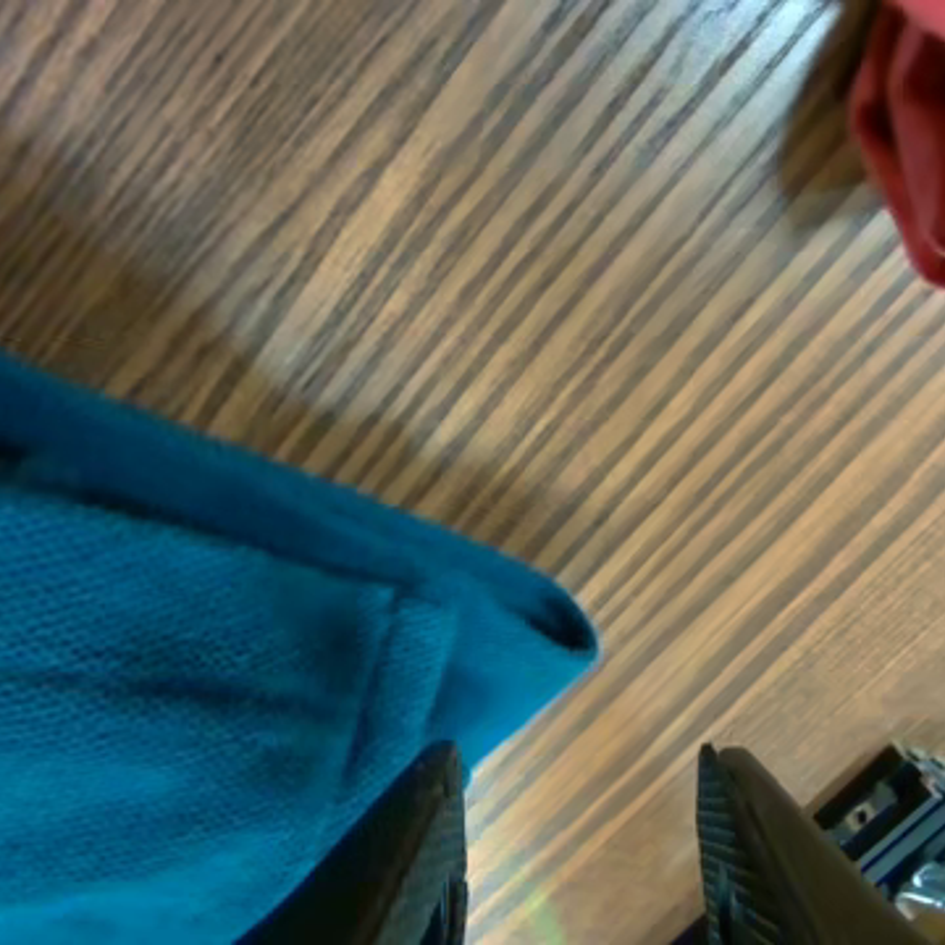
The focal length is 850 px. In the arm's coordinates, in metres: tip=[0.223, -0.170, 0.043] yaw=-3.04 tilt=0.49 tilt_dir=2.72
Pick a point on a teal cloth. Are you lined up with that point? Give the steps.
Teal cloth: pixel (127, 647)
Where the gripper would land: (454, 494)
Gap right in the image ≈ -0.046 m
Gap up in the image ≈ 0.006 m, ignoring height (the point only appears below the landing spot because of the viewpoint)
Image right, in the arm's axes = (cos(yaw), sin(yaw)) = (cos(-3.04), sin(-3.04)) = (-0.995, -0.101)
Image up, in the arm's axes = (-sin(yaw), cos(yaw)) = (0.101, -0.995)
Move = gap right × image right + gap up × image up = -0.046 × (-0.995, -0.101) + 0.006 × (0.101, -0.995) = (0.046, -0.001) m
New position = tip + move = (0.223, -0.170) + (0.046, -0.001) = (0.269, -0.171) m
Length of the move = √(0.046² + (-0.001)²) = 0.046 m
Lined up (within 0.02 m)? 0.046 ≥ 0.02, so no
